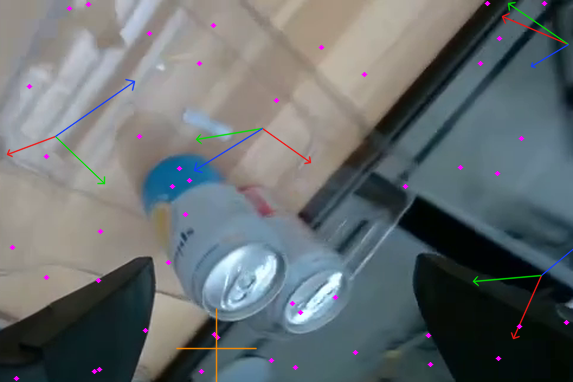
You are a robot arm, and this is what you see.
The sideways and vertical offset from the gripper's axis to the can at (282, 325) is 14 mm to the right and 101 mm down.
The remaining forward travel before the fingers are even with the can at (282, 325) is 114 mm.
